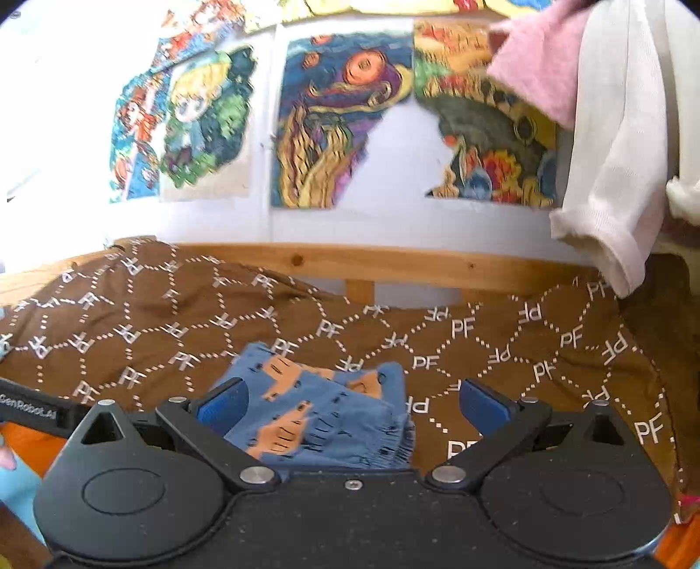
Input: Where along the depth axis is the spot at [287, 334], counting from the camera? Tell me briefly.
Output: The camera is 46.4 centimeters from the spot at [287, 334].
Input: Where along the depth axis is the spot at [500, 303], counting from the camera? Tell me briefly.
Output: The camera is 41.1 centimeters from the spot at [500, 303].
Input: Where along the depth axis is the spot at [378, 254], counting from the camera? Tell me briefly.
Output: The camera is 51.4 centimeters from the spot at [378, 254].
Input: Where along the depth axis is the spot at [562, 408], counting from the camera? Tell me briefly.
Output: The camera is 25.8 centimeters from the spot at [562, 408].
Input: Where along the depth axis is the spot at [405, 191], counting from the camera? Tell me briefly.
Output: The camera is 54.4 centimeters from the spot at [405, 191].
Input: Where along the depth axis is the spot at [270, 89], counting from the camera? Tell me briefly.
Output: The camera is 54.0 centimeters from the spot at [270, 89].
